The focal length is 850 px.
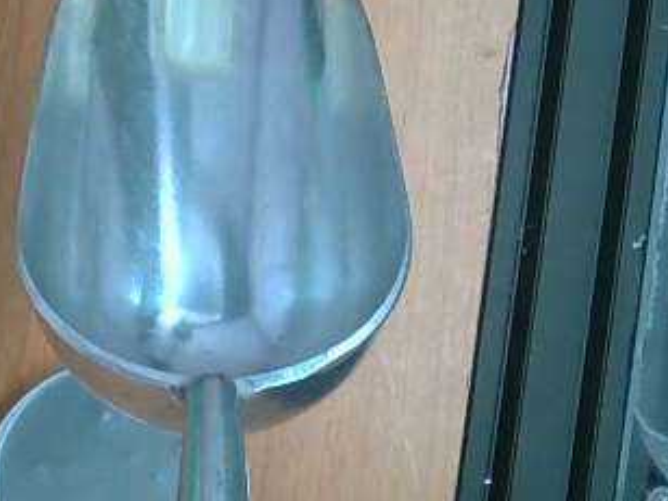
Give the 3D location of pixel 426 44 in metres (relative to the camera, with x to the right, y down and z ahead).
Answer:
(0.031, -0.072, 0.308)

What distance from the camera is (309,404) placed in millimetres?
118

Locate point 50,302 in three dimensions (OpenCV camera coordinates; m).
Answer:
(-0.039, 0.007, 0.112)

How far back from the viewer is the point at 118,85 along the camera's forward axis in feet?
0.42

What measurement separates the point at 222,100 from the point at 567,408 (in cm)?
22.7

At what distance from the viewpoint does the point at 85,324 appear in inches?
4.33

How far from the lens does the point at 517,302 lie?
31.7 cm

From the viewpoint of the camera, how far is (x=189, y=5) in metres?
0.14

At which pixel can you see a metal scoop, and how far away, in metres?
(213,196), 0.121 metres

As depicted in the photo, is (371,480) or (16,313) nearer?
(16,313)

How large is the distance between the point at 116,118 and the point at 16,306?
16.8 centimetres

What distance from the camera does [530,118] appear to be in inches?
12.48

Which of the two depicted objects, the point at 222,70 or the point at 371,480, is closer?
the point at 222,70

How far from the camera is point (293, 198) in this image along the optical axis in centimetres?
12.4

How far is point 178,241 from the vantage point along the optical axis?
117mm

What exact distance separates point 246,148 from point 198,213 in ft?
0.04

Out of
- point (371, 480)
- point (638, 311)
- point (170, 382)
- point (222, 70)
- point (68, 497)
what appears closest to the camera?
point (170, 382)

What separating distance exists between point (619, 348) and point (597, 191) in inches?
2.23
